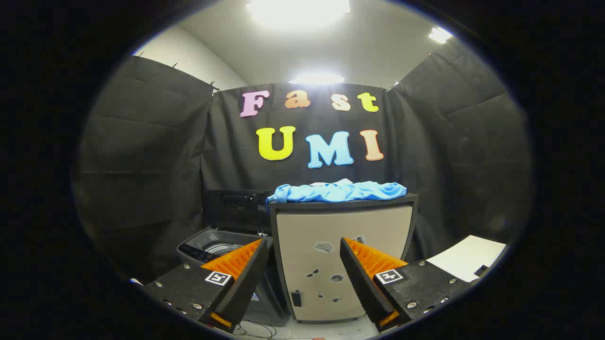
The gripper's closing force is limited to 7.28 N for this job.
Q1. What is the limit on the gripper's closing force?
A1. 7.28 N

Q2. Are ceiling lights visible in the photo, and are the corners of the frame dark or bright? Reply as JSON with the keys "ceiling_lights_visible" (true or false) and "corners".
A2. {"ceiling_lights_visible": true, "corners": "dark"}

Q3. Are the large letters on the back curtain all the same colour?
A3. No, the letters are in several different colours.

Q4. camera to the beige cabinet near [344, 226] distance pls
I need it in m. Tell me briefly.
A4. Around 0.367 metres.

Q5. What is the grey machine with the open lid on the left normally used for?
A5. It is normally used for washing clothes.

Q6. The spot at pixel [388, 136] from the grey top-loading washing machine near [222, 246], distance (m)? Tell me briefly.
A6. Close to 1.481 metres.

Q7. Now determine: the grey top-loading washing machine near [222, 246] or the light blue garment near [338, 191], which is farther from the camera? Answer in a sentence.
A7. The grey top-loading washing machine is deeper.

